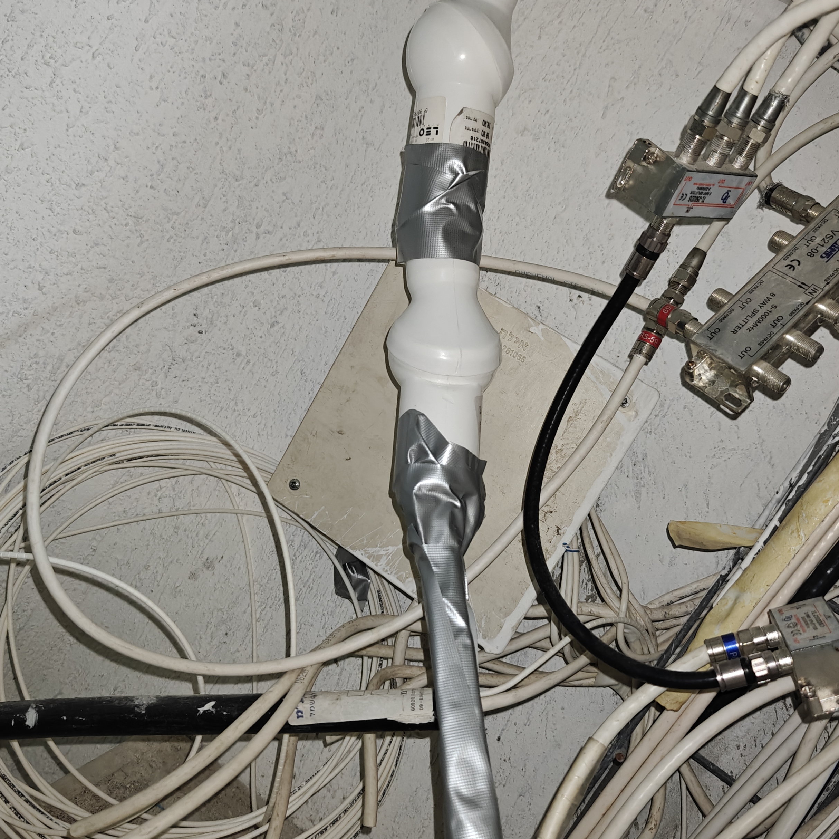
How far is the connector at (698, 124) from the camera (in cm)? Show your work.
Endpoints: (725, 90), (679, 161)
Actual size ~ 3.7 cm
Size in pixels = sqrt((725 - 679)**2 + (161 - 90)**2) = 85 px
Focal length ~ 940 px
Depth = focal length * actual size / size in pixels = 940 * 3.7 / 85 = 40.9 cm
